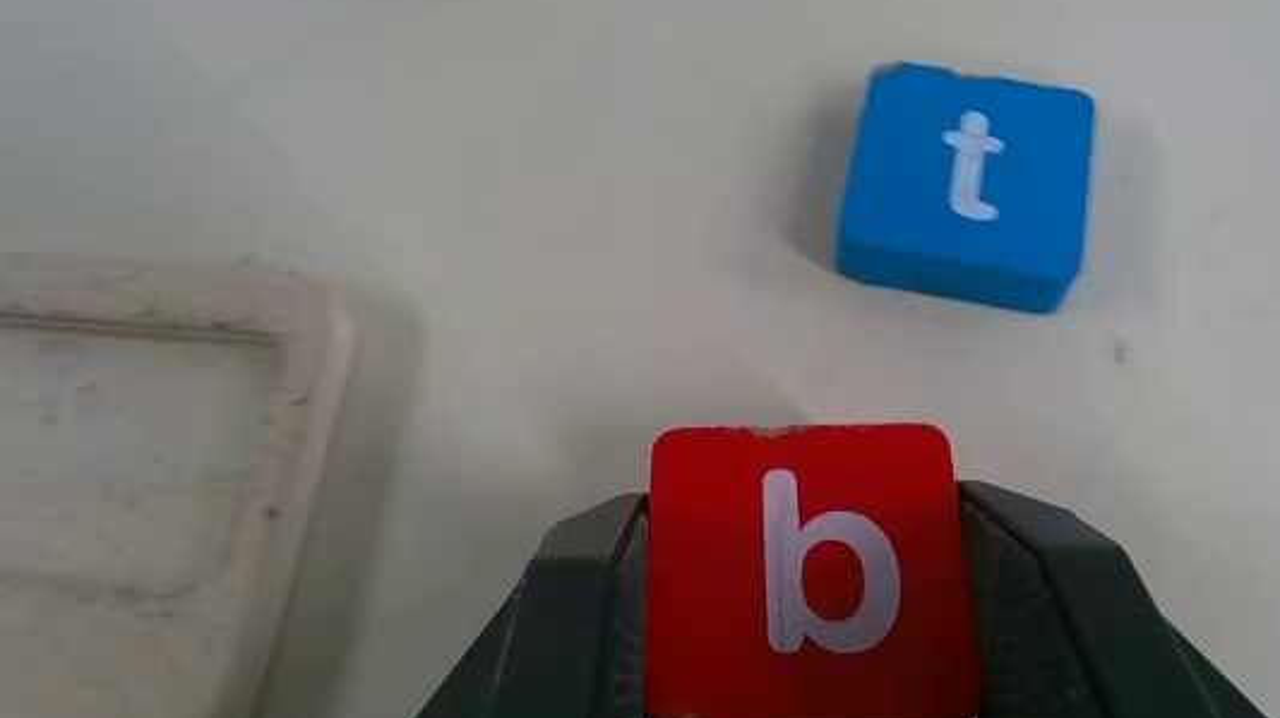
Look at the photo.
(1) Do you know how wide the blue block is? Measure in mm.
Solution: Maybe 32 mm.
